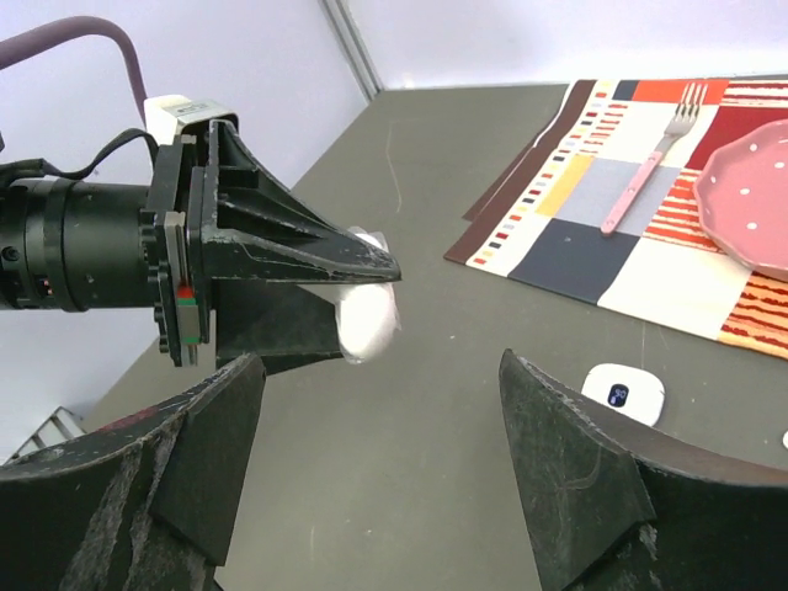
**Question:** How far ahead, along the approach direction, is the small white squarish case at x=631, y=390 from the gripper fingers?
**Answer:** 8.8 centimetres

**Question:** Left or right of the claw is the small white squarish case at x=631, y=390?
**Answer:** right

